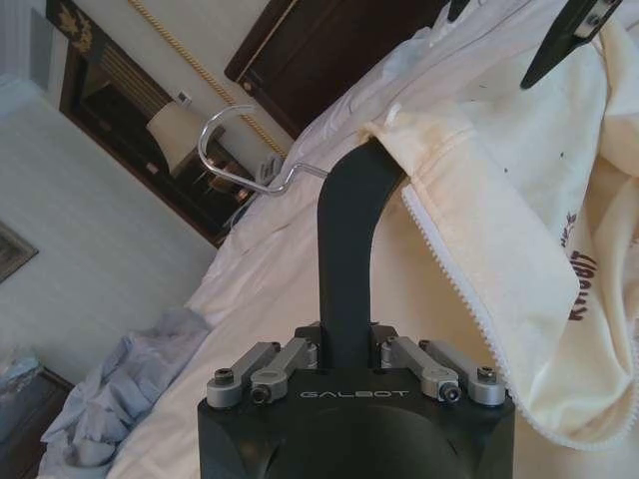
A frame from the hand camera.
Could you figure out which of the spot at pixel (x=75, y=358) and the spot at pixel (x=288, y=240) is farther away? the spot at pixel (x=75, y=358)
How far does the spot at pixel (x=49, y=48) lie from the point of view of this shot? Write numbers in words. nine feet
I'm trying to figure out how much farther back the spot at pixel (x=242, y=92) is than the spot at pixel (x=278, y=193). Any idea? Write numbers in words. four feet
